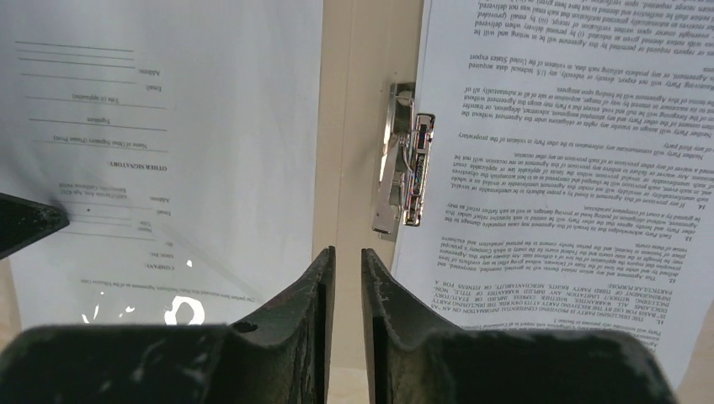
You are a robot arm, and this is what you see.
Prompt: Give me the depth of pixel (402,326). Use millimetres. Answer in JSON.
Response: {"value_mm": 74}

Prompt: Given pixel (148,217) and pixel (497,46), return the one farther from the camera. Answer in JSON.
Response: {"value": "pixel (148,217)"}

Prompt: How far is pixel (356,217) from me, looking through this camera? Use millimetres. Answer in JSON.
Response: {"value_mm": 233}

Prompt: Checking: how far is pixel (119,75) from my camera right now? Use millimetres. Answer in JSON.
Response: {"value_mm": 213}

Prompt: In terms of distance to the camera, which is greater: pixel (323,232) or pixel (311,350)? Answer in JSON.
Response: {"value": "pixel (323,232)"}

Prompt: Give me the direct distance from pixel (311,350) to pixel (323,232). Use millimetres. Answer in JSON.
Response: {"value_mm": 173}

